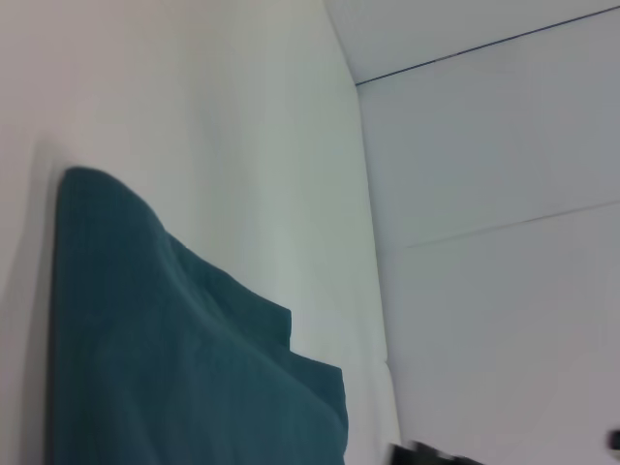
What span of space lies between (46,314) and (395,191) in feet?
2.82

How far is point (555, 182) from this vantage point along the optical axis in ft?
3.08

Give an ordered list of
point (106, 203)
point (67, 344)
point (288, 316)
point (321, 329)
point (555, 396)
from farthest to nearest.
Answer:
point (555, 396) → point (321, 329) → point (288, 316) → point (106, 203) → point (67, 344)

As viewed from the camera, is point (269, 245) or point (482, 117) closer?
point (269, 245)

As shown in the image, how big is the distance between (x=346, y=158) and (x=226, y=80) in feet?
1.50

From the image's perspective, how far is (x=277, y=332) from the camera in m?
0.45

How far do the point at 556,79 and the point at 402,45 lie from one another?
10.73 inches

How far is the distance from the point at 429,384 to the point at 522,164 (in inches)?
15.45

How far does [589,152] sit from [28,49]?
35.13 inches

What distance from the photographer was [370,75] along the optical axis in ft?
3.75

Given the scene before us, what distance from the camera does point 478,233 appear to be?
95.1 cm

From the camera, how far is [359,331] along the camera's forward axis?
0.75 metres

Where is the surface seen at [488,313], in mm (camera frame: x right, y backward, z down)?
(277, -886, 115)

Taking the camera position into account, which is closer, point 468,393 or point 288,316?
point 288,316

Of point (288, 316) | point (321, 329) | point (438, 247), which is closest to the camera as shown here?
point (288, 316)

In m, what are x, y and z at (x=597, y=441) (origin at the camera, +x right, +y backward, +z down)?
(0.375, -0.759, 0.262)

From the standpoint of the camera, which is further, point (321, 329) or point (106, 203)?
point (321, 329)

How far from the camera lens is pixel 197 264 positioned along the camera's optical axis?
355mm

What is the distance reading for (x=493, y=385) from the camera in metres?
0.84

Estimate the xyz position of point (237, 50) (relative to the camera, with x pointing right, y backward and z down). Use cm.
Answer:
(-5.8, -52.1, -16.3)

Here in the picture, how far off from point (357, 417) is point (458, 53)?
0.74 meters

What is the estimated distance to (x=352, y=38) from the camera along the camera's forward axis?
1065mm

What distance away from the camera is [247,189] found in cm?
47.1
